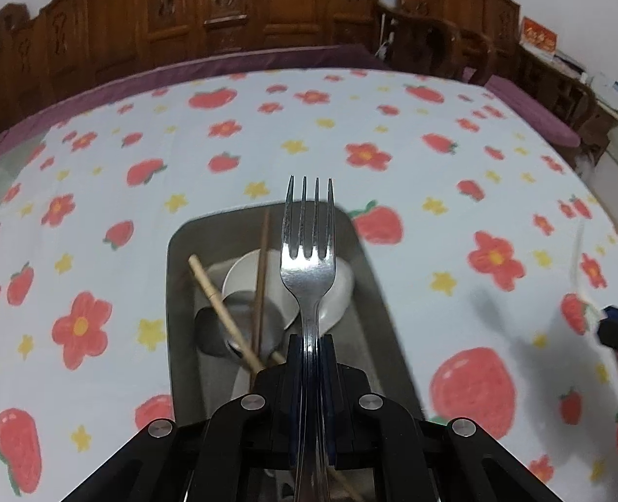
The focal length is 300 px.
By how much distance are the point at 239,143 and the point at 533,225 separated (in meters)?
0.373

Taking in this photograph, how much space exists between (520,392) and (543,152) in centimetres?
47.6

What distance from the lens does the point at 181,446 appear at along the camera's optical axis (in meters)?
0.063

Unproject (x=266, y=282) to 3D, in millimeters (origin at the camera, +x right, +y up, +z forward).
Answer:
(-29, -21, 198)

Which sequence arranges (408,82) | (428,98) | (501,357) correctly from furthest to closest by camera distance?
(408,82), (428,98), (501,357)

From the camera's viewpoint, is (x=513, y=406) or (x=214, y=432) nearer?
(x=214, y=432)

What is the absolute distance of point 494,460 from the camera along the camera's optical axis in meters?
0.048

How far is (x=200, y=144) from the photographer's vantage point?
0.341m

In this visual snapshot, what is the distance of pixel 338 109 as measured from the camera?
407 millimetres

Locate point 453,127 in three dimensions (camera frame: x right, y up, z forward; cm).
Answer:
(22.9, 20.1, 41.1)

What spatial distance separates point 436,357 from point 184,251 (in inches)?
7.66

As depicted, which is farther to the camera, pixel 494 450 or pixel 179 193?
pixel 179 193

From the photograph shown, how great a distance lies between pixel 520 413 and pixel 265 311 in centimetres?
21.4

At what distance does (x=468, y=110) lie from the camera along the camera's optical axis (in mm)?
468

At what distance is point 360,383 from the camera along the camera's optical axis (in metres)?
0.089

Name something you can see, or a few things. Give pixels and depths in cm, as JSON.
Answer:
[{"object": "metal tray", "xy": [175, 308], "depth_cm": 16.6}, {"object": "metal fork", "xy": [309, 250], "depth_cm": 15.3}]

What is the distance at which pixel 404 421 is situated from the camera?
0.068 metres

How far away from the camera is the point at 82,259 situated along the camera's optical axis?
0.764 feet
